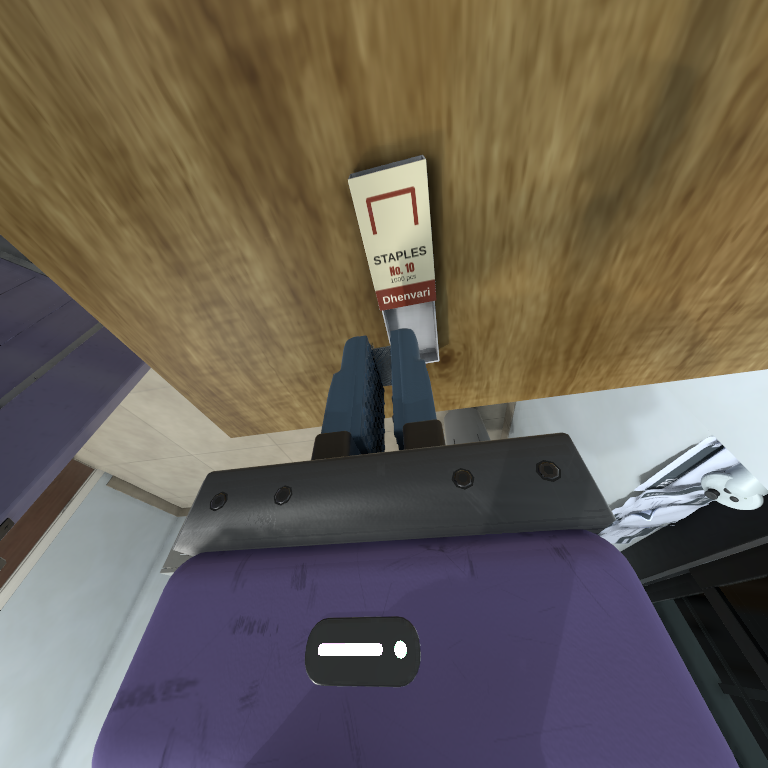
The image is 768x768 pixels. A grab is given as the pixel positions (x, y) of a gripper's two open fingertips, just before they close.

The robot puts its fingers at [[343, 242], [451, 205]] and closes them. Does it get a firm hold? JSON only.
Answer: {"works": true}

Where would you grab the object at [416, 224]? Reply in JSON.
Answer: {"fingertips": [[345, 253], [454, 228]]}

